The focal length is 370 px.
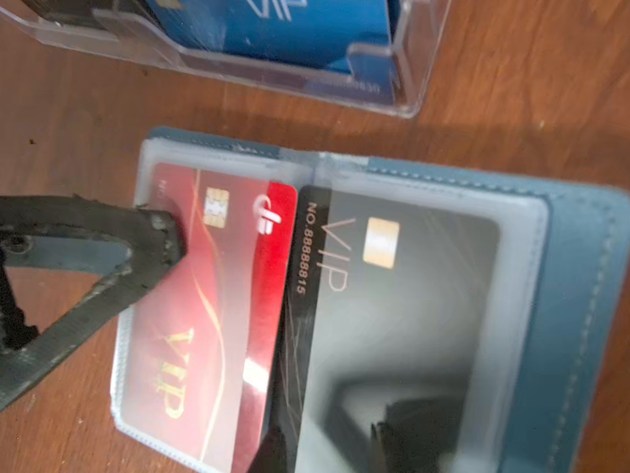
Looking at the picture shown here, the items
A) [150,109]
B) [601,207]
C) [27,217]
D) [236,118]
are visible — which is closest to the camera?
[601,207]

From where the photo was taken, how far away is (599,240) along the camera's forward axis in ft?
0.24

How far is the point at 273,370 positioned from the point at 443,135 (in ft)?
0.27

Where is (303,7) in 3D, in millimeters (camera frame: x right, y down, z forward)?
(-3, -55, 96)

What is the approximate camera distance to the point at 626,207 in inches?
2.80

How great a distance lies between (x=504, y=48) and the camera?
10.2 cm

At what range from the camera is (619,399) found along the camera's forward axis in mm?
91

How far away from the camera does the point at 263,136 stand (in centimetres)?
13.6

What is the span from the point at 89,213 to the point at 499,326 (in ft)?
0.39

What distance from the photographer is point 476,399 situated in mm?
83

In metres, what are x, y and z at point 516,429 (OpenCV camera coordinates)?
(0.044, 0.039, 0.079)

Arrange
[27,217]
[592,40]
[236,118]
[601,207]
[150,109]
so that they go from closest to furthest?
[601,207], [592,40], [27,217], [236,118], [150,109]

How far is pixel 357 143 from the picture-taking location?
120mm

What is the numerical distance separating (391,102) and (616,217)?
0.207 feet

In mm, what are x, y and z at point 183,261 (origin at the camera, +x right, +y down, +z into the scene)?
(-42, 7, 121)

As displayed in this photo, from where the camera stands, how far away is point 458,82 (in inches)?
4.21

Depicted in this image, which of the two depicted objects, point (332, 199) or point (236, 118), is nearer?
point (332, 199)

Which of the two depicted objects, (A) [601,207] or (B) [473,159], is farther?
(B) [473,159]

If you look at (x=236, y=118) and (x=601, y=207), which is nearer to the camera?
(x=601, y=207)

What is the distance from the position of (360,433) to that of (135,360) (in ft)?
0.26

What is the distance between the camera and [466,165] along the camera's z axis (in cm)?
10.6

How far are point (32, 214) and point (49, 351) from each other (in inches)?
1.55

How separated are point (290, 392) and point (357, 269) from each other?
4.0 centimetres
